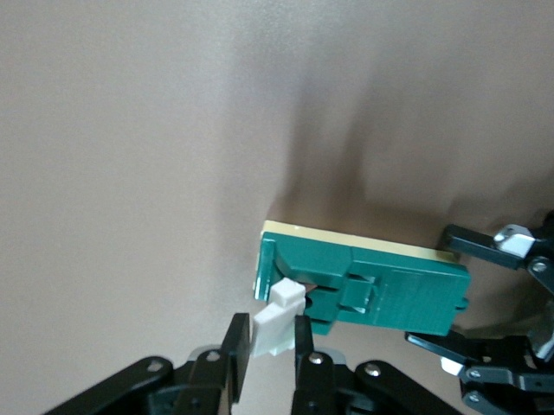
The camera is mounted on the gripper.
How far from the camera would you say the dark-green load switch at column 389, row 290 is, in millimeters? 187 mm
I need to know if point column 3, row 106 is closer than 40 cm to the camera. yep
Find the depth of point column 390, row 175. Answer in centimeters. 19.2 cm
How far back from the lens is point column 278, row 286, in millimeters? 163 mm
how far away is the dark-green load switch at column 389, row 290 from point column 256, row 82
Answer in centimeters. 13.5 cm
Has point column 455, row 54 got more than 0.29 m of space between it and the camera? nope
